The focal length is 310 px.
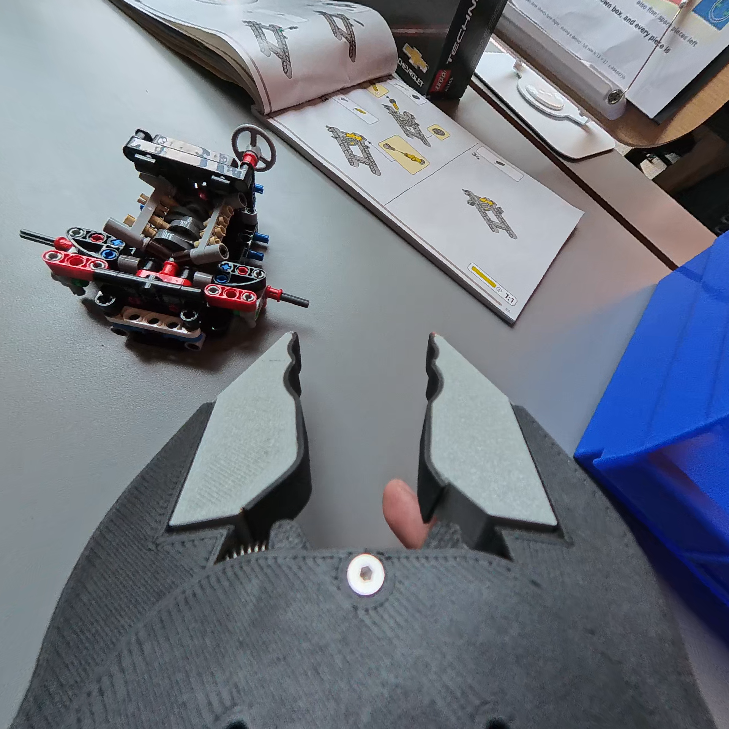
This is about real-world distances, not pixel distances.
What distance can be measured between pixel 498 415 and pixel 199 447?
81mm

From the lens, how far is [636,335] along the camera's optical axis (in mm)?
264

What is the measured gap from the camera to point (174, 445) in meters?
0.08

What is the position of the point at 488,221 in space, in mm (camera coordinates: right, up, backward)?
(111, 129, -275)

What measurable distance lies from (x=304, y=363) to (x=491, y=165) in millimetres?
301

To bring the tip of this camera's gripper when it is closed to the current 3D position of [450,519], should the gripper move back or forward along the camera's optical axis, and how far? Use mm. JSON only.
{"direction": "back", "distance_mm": 83}

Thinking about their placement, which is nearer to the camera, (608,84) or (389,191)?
(389,191)

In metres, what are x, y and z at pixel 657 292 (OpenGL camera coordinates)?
(0.285, 0.069, -0.297)

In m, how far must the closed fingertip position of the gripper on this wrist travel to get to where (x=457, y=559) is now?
0.11

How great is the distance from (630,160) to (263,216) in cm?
233.7

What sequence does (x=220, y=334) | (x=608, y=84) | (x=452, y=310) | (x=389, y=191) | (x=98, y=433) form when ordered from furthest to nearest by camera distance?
(x=608, y=84)
(x=389, y=191)
(x=452, y=310)
(x=220, y=334)
(x=98, y=433)

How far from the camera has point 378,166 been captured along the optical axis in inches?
10.33

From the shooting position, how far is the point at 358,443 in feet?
0.53

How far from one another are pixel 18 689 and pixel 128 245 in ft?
0.55

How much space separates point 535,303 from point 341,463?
20.7 centimetres

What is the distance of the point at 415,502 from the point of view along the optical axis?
0.15 meters

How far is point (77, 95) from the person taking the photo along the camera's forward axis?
207 mm

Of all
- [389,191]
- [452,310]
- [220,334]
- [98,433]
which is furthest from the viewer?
[389,191]

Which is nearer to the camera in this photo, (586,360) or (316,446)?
(316,446)

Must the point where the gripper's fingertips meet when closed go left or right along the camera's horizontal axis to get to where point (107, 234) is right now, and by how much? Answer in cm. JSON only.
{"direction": "left", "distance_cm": 12.1}

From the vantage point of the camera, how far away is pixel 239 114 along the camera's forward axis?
245 millimetres

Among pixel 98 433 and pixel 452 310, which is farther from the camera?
pixel 452 310

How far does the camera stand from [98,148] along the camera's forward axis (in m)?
0.19

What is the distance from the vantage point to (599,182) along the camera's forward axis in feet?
1.28

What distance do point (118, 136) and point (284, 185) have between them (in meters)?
0.11

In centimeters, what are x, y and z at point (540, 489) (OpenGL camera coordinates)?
(3.9, -2.8, -6.8)

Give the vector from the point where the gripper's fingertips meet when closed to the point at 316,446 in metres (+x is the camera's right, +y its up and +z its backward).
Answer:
(-0.024, -0.056, -0.003)
